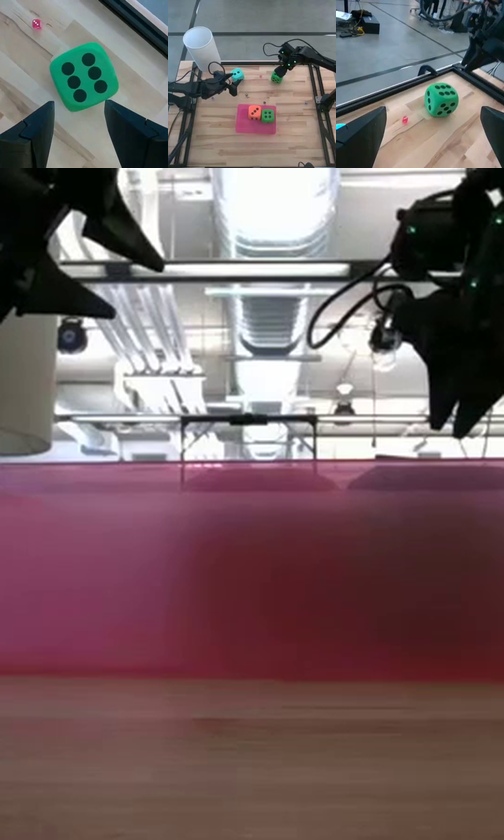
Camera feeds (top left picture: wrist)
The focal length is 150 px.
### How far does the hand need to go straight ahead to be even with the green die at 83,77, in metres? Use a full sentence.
Measured along the approach axis, the fingertips are short of the green die at 83,77 by 0.090 m.

